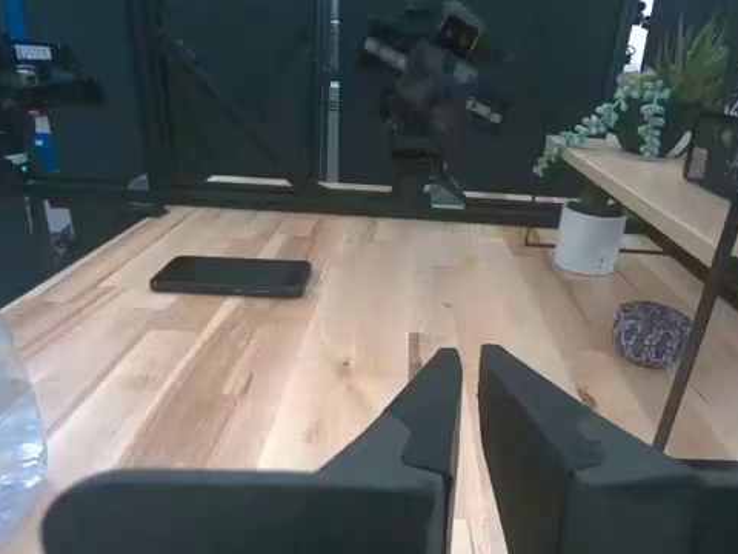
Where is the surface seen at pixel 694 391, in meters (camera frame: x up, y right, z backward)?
(-0.091, 0.259, -0.371)

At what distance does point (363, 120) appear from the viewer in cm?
149.4

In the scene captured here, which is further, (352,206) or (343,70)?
(343,70)

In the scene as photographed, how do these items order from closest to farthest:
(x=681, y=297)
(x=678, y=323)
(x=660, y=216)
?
(x=660, y=216), (x=678, y=323), (x=681, y=297)

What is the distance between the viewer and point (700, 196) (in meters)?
0.347

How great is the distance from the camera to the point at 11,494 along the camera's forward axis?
0.846 ft

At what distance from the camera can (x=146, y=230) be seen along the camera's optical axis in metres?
0.671

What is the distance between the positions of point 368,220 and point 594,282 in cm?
32.5

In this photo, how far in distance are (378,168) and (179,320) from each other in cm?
117.4

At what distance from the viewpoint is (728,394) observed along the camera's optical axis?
0.367 meters

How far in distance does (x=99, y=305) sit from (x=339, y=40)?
1161mm

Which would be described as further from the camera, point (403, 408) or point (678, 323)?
point (678, 323)

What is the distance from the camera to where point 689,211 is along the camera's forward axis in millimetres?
305

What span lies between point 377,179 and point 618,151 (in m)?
1.093

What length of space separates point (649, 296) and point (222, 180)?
2.125 feet

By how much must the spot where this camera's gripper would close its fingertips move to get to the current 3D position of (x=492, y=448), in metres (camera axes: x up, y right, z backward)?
(-0.012, 0.001, 0.020)

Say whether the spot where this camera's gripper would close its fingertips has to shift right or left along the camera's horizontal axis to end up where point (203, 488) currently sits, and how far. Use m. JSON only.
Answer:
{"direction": "left", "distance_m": 0.033}

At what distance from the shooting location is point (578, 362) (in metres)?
0.407

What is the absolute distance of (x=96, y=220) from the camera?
0.778 meters

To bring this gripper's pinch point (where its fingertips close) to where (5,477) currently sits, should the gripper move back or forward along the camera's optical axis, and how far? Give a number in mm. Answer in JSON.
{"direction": "forward", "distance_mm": 146}

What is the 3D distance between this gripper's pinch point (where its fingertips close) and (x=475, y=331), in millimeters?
355

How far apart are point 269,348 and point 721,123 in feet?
1.293

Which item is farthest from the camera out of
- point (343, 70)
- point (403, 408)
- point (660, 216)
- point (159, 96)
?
point (343, 70)

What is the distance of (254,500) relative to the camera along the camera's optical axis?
3.5 centimetres

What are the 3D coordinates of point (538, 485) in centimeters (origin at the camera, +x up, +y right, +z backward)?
(-2.8, 2.3, -6.5)

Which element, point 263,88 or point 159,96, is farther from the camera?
point 263,88

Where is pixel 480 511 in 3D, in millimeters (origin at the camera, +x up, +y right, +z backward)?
(-132, 63, -274)
